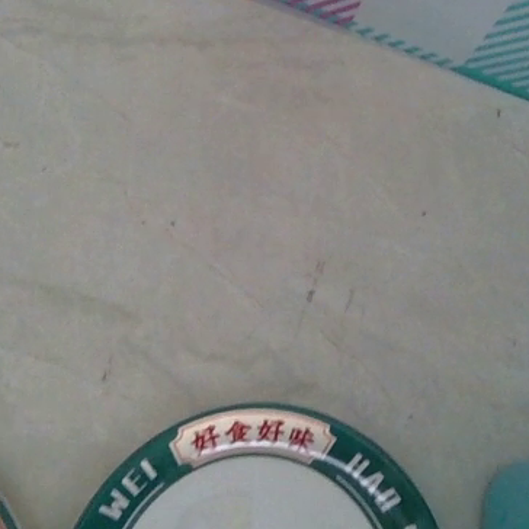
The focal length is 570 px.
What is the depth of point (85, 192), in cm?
30.9
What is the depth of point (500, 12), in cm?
36.8
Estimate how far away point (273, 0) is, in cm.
39.7
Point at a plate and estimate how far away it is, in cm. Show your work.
Position in the image: (255, 505)
Edge pixels: (87, 507), (426, 507)
Size in the image = 426 - 87 = 339 px
True size ≈ 15.7 cm
Depth = focal length · true size / size in the image = 570 · 15.7 / 339 = 26.4 cm
